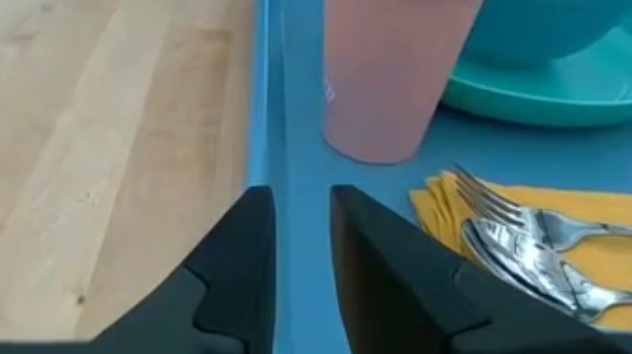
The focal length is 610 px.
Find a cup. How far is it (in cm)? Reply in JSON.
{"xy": [386, 34], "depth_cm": 28.9}
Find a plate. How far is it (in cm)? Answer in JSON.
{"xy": [601, 86], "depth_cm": 41.6}
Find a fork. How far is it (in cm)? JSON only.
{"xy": [560, 231], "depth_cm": 28.6}
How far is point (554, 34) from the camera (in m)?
0.38
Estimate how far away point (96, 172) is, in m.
0.33
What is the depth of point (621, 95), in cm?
40.2
